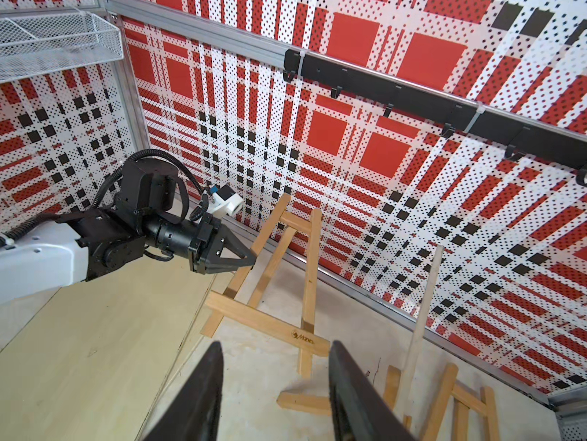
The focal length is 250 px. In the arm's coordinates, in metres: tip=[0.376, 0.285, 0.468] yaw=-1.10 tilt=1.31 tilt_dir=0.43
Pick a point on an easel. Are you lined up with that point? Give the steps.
Easel: pixel (260, 322)
Spot straight below the gripper: below the image
Gap right in the image: about 0.014 m
Gap up in the image: about 0.123 m
Image right, in the arm's axes = (cos(yaw), sin(yaw)) = (cos(-1.10), sin(-1.10)) = (0.454, -0.891)
Image up, in the arm's axes = (-sin(yaw), cos(yaw)) = (0.891, 0.454)
Move = gap right * image right + gap up * image up = 0.014 * (0.454, -0.891) + 0.123 * (0.891, 0.454) = (0.116, 0.043) m
Target = tip + move = (0.376, 0.285) + (0.116, 0.043) = (0.492, 0.328) m
Length of the move = sqrt(0.116^2 + 0.043^2) = 0.124 m
Lined up (within 0.02 m)? 0.124 >= 0.02, so no
